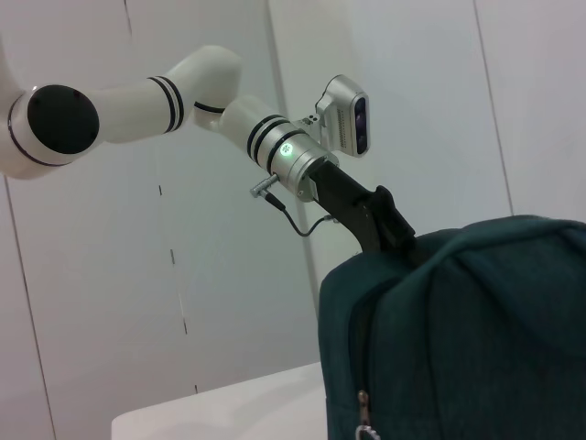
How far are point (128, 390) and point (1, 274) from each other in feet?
1.416

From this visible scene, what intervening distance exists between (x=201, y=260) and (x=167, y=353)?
25.7 cm

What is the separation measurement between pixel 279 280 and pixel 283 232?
13.2 centimetres

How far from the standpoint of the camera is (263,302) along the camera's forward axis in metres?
1.488

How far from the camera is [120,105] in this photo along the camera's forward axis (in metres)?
0.497

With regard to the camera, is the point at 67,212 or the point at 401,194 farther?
the point at 67,212

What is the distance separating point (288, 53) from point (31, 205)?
74.6 cm

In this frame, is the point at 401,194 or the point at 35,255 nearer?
the point at 401,194

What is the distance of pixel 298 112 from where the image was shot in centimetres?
141.0

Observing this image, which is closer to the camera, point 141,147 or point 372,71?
point 372,71

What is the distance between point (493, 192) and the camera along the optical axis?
77.8 cm

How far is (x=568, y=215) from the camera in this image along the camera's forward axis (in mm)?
669

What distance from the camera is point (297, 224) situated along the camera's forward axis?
1.494 meters

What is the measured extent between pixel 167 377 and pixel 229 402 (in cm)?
76.5

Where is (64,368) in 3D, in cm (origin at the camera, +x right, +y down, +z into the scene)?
(-59.6, 37.4, 142.3)

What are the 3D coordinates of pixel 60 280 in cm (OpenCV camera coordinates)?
(-60.2, 14.7, 141.3)

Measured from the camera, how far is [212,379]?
147.6 cm

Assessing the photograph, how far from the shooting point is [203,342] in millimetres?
1469

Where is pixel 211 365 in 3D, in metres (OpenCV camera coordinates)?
(-0.231, 0.380, 1.474)

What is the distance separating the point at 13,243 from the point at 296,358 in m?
0.782

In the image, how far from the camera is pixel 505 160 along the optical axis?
746mm
